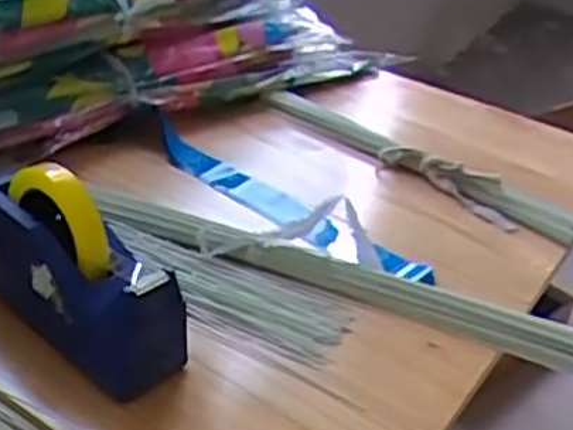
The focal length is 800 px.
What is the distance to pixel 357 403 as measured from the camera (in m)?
0.63

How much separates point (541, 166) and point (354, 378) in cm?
44.6

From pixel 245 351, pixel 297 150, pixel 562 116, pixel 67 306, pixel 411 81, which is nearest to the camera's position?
pixel 67 306

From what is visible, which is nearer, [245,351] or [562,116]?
[245,351]

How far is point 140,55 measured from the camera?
959 millimetres

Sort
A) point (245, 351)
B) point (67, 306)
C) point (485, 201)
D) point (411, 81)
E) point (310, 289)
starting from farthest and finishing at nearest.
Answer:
point (411, 81), point (485, 201), point (310, 289), point (245, 351), point (67, 306)

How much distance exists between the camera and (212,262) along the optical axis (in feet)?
2.42

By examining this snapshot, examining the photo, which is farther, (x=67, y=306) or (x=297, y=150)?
(x=297, y=150)

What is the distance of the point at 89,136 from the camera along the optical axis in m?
0.91

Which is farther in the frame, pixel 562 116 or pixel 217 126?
pixel 562 116

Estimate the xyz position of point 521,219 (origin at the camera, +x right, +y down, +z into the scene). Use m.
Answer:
(0.247, 0.005, 0.861)

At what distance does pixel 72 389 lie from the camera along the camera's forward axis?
624 millimetres

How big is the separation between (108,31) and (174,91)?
0.356 ft

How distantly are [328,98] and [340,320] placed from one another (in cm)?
47.8

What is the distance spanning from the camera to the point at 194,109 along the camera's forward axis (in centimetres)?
98.8

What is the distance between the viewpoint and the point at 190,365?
2.082 feet

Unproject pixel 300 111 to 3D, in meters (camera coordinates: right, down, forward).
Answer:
(0.018, -0.130, 1.009)

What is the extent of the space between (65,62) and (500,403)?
2.668ft

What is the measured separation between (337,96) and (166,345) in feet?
1.95

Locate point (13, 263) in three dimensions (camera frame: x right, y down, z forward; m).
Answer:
(-0.217, 0.039, 0.630)

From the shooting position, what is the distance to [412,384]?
2.141 feet

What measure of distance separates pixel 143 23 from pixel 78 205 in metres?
0.42

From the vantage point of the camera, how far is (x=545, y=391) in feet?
4.18
